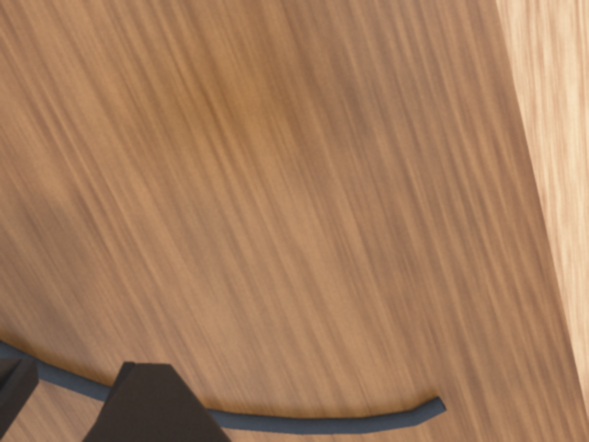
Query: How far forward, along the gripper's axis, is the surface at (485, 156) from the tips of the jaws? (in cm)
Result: 9 centimeters
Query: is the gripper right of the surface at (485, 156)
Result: Nope
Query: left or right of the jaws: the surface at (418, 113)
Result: Right
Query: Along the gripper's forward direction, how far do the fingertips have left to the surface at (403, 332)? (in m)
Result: 0.09 meters
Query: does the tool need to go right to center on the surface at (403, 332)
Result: Yep
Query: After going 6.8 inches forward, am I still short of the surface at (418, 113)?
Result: Nope
